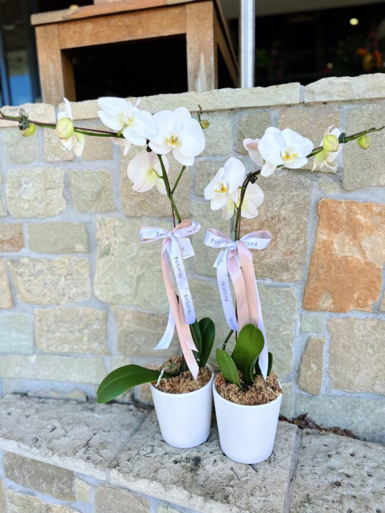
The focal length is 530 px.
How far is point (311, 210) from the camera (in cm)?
111.4
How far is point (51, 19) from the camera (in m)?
1.24
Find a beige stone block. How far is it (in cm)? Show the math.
Pixel: (282, 226)
Endpoints: (278, 281), (286, 171)
Apparent span = √((286 - 278)² + (281 - 171)²) = 110 px
Physical span ≈ 23.4 cm
Distance = focal length · physical span / apparent span = 530 · 23.4 / 110 = 112.7 cm
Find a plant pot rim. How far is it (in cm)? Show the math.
Pixel: (246, 405)
Endpoints: (213, 393), (279, 398)
Apparent span = √((279 - 213)² + (398 - 393)²) = 66 px
Physical span ≈ 13.1 cm
Distance = focal length · physical span / apparent span = 530 · 13.1 / 66 = 105.2 cm
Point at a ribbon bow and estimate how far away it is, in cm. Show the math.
Pixel: (185, 299)
Endpoints: (171, 231), (195, 378)
Apparent span = √((195 - 171)² + (378 - 231)²) = 149 px
Physical span ≈ 28.2 cm
Distance = focal length · physical span / apparent span = 530 · 28.2 / 149 = 100.3 cm
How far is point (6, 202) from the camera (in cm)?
128.0
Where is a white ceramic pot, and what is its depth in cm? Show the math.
Pixel: (246, 428)
Endpoints: (212, 383), (270, 454)
Apparent span = √((270 - 212)² + (454 - 383)²) = 92 px
Physical span ≈ 17.6 cm
Distance = focal length · physical span / apparent span = 530 · 17.6 / 92 = 101.4 cm
